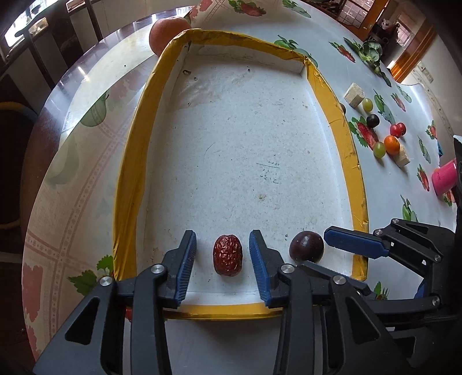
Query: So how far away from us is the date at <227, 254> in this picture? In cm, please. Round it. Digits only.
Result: 11
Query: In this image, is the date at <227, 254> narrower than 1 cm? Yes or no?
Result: no
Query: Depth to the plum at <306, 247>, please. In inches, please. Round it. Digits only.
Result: 5
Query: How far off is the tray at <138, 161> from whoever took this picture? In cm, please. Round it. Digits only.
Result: 11
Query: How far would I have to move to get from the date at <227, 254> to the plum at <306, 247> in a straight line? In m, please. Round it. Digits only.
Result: 0.06
